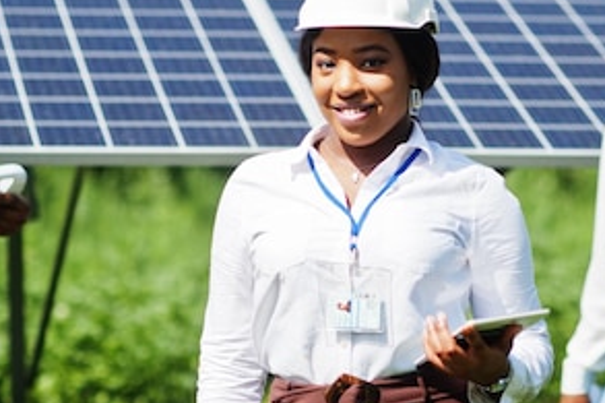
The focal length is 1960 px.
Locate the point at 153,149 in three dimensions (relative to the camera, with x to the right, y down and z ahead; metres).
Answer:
(-0.42, -0.15, 5.60)

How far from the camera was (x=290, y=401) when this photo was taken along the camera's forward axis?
11.7 feet

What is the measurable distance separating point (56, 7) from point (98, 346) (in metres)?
4.29

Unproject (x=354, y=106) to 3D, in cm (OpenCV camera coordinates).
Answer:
(9, -17, 356)

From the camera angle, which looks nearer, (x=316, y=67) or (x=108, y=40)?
(x=316, y=67)

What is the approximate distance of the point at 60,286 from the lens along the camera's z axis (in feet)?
40.2

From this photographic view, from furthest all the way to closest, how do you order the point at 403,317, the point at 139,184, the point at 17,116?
the point at 139,184 → the point at 17,116 → the point at 403,317

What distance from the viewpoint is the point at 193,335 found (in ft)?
35.8

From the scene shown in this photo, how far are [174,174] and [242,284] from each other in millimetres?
13164

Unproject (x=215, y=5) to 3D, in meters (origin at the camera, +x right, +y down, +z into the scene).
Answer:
(-0.29, -0.66, 6.67)

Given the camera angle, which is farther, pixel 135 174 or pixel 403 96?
pixel 135 174

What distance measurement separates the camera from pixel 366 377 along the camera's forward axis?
3514 millimetres

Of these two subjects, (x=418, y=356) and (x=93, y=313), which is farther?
(x=93, y=313)

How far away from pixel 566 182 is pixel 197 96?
36.8ft

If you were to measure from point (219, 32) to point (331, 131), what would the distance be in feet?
9.29

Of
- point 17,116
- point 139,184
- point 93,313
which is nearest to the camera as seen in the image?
point 17,116

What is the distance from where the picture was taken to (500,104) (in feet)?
20.2

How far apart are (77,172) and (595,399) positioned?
2179mm

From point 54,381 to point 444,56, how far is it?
160 inches

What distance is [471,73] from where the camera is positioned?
6415mm

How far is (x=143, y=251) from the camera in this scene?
13840 mm

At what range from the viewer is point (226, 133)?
5805 mm

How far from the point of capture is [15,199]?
4908mm
